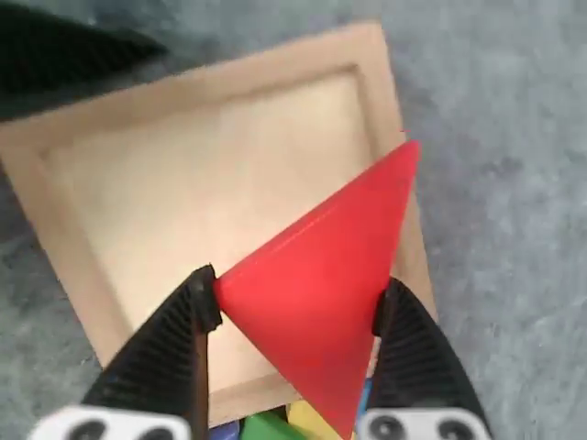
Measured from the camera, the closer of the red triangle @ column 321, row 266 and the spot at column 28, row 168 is the red triangle @ column 321, row 266.
